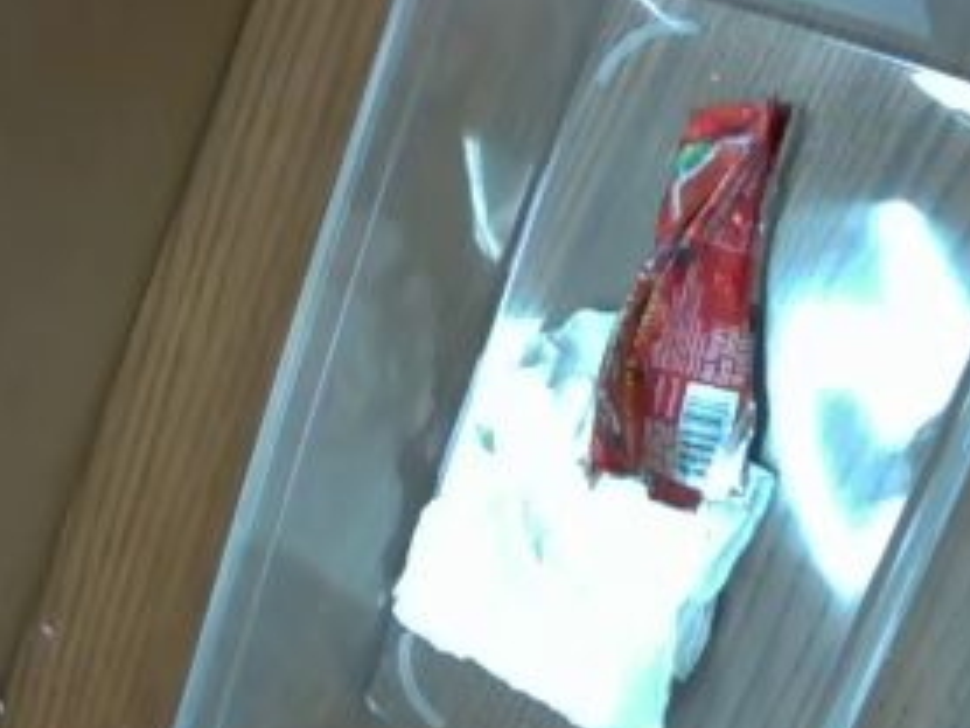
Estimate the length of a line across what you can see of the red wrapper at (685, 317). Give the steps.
Real size ≈ 12.9 cm
Edges: (665, 500), (709, 107)
Apparent size = sqrt((709 - 665)^2 + (500 - 107)^2) = 395 px
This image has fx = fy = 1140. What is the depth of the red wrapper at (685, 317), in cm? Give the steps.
Distance = focal length * real size / apparent size = 1140 * 12.9 / 395 = 37.2 cm
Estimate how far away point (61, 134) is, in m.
0.408
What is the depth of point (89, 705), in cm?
51.4
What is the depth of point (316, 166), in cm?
44.2
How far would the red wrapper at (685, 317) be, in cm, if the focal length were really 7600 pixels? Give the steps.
Distance = focal length * real size / apparent size = 7600 * 12.9 / 395 = 248.2 cm
